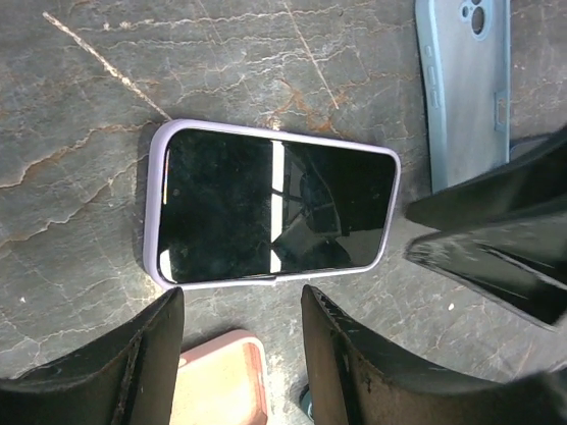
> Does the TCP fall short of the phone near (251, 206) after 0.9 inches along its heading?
yes
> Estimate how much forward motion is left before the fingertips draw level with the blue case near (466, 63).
About 17.6 centimeters.
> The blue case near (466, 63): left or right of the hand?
Right!
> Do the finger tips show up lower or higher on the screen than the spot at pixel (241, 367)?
Higher.
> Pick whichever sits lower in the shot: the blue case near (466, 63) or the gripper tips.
The gripper tips.
